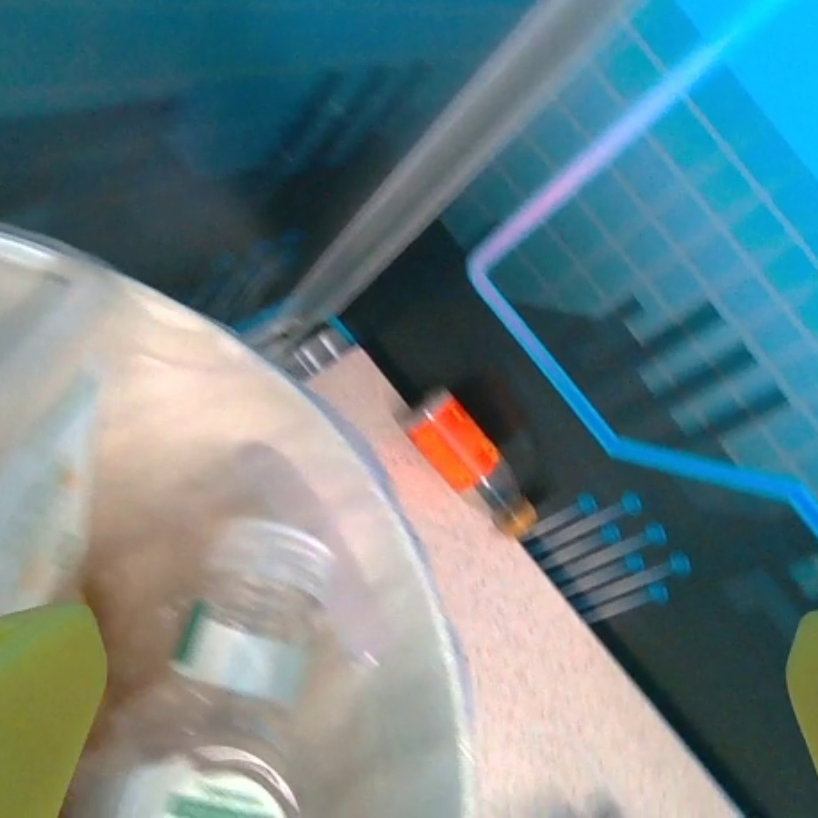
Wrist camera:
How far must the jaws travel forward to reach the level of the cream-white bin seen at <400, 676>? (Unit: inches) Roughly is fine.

4

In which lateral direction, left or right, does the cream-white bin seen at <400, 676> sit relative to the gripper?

left

